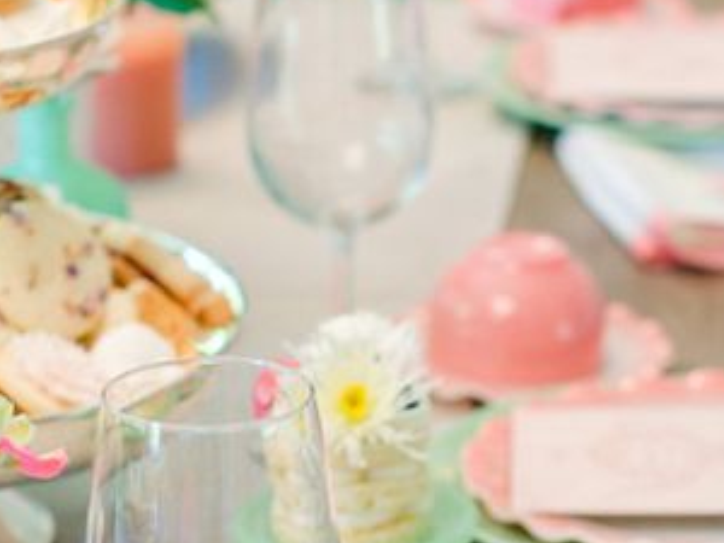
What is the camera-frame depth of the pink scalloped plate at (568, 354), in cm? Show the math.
Opposite edges: (425, 355), (673, 352)
Real span across the view ~ 13.1 cm
Apparent span = sqrt((673 - 425)**2 + (355 - 352)**2) = 248 px
Focal length ~ 2970 px
Distance = focal length * real span / apparent span = 2970 * 13.1 / 248 = 156.9 cm
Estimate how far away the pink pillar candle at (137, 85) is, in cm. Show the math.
Opposite edges: (139, 10), (134, 181)
Real span across the view ~ 10.6 cm
Apparent span = sqrt((139 - 134)**2 + (181 - 10)**2) = 171 px
Distance = focal length * real span / apparent span = 2970 * 10.6 / 171 = 184.1 cm
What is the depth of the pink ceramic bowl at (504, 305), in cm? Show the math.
Opposite edges: (425, 315), (605, 315)
Real span across the view ~ 9.1 cm
Apparent span = 605 - 425 = 180 px
Distance = focal length * real span / apparent span = 2970 * 9.1 / 180 = 150.2 cm
